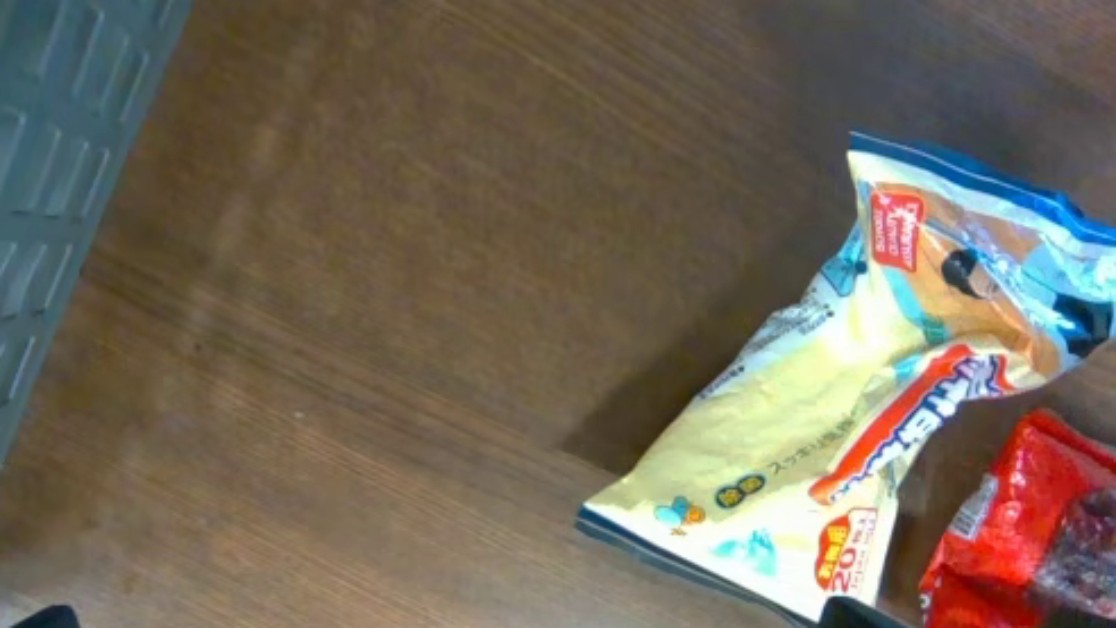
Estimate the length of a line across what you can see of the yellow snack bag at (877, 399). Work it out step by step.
Actual size ≈ 17.6 cm
Opposite edges: (739, 590), (1032, 188)
Size in pixels = √((1032 − 739)² + (590 − 188)²) = 497 px
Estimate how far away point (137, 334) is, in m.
0.311
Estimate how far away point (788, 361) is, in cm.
29.9
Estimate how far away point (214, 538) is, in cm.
32.3
